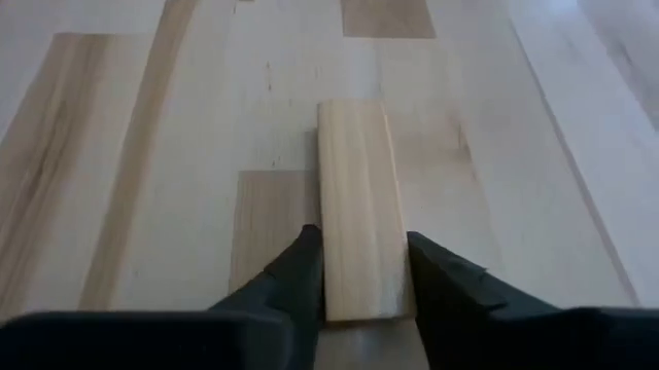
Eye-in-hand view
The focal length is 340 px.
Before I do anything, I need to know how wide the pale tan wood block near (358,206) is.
24 millimetres
